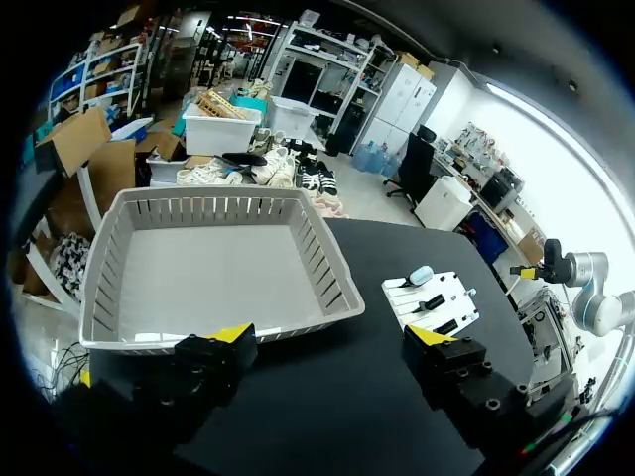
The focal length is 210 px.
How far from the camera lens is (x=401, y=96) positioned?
99.20 inches

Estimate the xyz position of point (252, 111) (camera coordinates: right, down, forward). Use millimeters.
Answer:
(-441, -766, 915)

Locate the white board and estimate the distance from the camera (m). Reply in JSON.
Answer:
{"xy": [456, 295], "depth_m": 0.468}

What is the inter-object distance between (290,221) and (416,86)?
3562mm

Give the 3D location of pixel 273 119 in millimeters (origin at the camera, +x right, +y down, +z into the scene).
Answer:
(-392, -869, 1162)

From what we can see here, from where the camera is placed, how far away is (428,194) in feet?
7.808

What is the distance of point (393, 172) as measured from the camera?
3187mm

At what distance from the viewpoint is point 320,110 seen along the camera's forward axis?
258.0 centimetres

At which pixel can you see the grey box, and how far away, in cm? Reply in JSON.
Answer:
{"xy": [218, 264], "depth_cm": 29.0}

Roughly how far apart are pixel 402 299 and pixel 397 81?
3.376 meters

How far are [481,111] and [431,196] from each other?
7.633 ft

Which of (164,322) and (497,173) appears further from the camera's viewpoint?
(497,173)

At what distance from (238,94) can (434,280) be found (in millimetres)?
1451

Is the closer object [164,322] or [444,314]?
[164,322]

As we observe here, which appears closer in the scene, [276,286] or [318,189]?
[276,286]

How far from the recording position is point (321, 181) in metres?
0.954

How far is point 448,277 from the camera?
507 millimetres

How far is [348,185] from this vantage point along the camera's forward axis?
248.3 cm

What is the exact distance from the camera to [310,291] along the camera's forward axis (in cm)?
32.7
